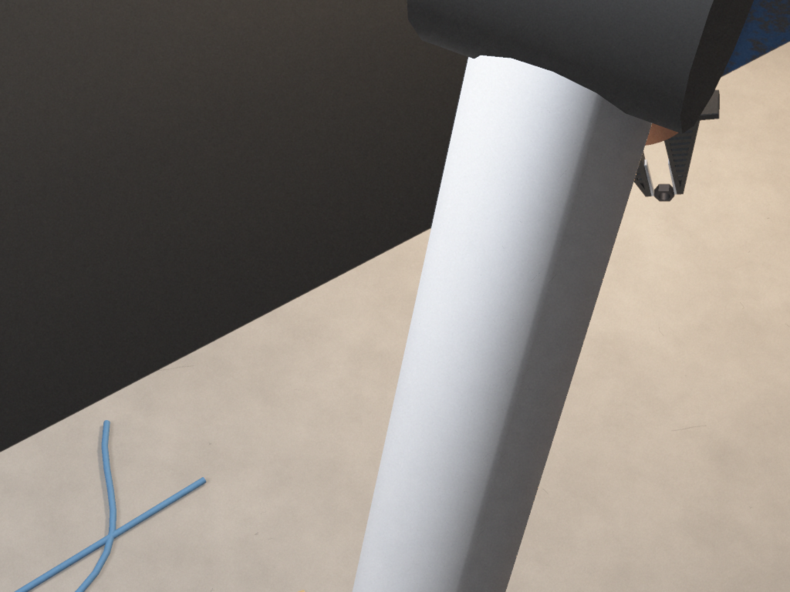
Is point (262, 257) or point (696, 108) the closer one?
point (696, 108)

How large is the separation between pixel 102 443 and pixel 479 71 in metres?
0.64

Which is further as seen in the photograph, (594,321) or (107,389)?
(107,389)

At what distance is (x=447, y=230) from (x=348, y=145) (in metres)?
0.99

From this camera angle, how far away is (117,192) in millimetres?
1338

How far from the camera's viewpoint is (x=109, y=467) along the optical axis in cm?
104.8

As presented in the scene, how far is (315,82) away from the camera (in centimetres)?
143.6

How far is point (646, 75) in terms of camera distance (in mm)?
474

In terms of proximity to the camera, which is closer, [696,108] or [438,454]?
[696,108]

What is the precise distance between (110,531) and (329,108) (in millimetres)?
635

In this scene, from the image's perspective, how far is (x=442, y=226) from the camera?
0.56m

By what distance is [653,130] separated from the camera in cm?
83.7

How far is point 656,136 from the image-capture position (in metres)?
0.84

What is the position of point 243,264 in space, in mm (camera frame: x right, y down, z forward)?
(-181, -37, 1548)

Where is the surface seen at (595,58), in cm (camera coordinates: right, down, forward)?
(7.4, -8.8, 47.9)

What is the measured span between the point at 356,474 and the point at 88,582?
0.23 meters

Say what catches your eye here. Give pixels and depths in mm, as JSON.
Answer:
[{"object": "nut", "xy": [664, 193], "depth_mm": 952}]

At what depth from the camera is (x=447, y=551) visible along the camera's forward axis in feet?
2.10
